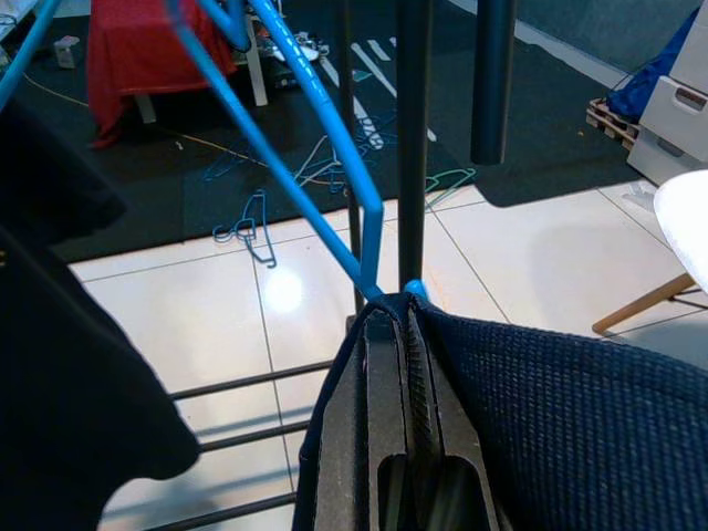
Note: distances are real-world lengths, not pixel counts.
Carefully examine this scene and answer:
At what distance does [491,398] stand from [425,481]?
0.055ft

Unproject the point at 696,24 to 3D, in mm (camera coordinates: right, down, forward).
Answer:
(861, -591, 1121)

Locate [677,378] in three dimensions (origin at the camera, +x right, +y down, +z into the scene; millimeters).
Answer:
(43, 16, 58)

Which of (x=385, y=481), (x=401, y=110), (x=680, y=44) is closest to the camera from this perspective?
(x=385, y=481)

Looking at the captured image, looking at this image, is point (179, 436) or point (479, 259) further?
point (479, 259)

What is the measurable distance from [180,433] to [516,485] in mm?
559

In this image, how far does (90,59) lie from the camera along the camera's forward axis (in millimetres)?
1374

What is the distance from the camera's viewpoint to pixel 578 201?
1.244m

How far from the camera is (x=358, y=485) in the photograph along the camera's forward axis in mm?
63

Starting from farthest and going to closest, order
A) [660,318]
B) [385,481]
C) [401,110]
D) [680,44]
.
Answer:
[680,44], [660,318], [401,110], [385,481]

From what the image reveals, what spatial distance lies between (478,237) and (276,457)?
715mm

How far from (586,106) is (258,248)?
4.208 feet

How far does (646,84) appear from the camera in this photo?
4.384ft

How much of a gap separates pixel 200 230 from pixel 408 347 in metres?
1.218

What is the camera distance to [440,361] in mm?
84

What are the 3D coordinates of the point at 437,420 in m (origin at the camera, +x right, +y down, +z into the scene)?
(0.013, 0.026, 0.071)

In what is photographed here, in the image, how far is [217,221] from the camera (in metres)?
1.244

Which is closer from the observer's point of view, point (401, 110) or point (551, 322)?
point (401, 110)

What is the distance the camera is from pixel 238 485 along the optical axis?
76.2 centimetres

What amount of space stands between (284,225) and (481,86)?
3.512ft

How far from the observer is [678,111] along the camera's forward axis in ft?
3.833

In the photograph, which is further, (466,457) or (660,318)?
(660,318)

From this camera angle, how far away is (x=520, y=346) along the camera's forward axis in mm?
71
